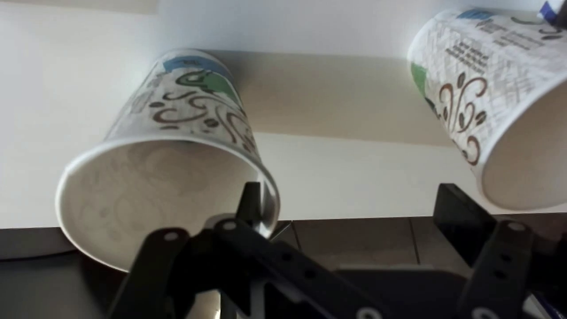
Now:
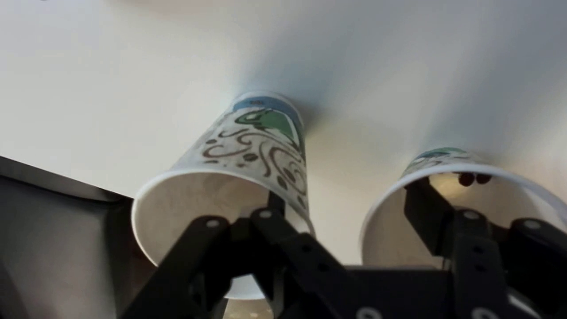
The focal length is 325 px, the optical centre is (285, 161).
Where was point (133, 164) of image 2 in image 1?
hidden
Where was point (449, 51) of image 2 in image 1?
out of view
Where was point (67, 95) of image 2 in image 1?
out of view
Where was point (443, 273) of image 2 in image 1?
on the gripper
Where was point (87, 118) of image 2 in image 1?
[23, 156]
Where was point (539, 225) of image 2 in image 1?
on the gripper
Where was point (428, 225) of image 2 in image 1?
on the gripper
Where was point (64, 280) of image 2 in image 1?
out of view
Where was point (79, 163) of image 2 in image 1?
[32, 209]
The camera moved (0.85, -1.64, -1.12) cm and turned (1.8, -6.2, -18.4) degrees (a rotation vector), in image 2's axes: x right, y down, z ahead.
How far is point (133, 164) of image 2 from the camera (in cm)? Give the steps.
In image 1: hidden, so can't triangulate
Estimated depth ≈ 29.0 cm
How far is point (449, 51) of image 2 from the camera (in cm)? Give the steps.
In image 1: out of view, so can't triangulate
Estimated depth ≈ 19.5 cm
